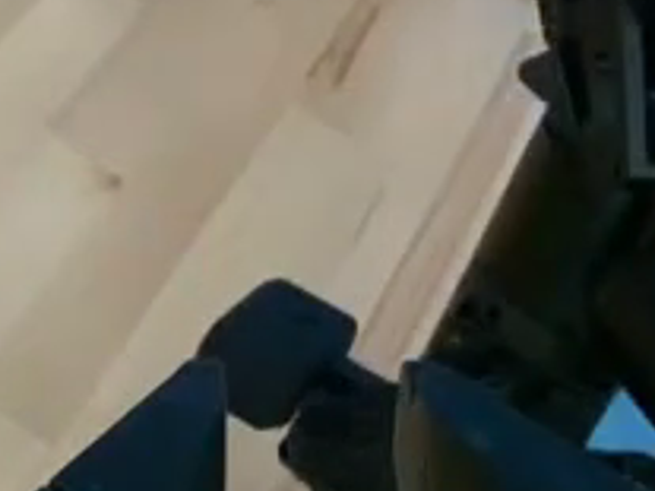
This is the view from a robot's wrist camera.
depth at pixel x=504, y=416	93 mm
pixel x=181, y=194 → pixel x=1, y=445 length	155 mm
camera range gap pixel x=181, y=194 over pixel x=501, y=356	216 mm
